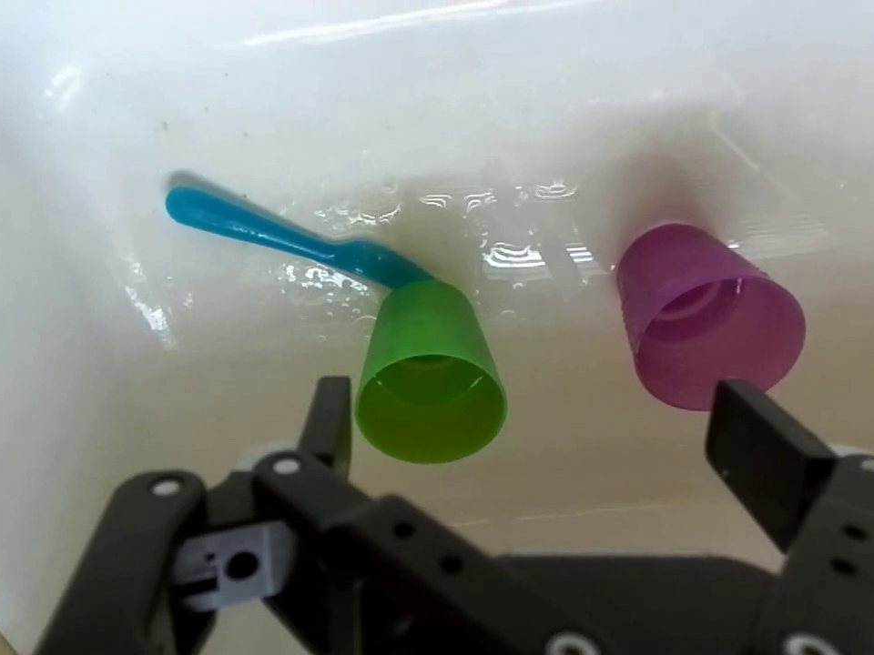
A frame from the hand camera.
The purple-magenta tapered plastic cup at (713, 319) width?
3.9 inches

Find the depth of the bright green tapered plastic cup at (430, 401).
14.9 inches

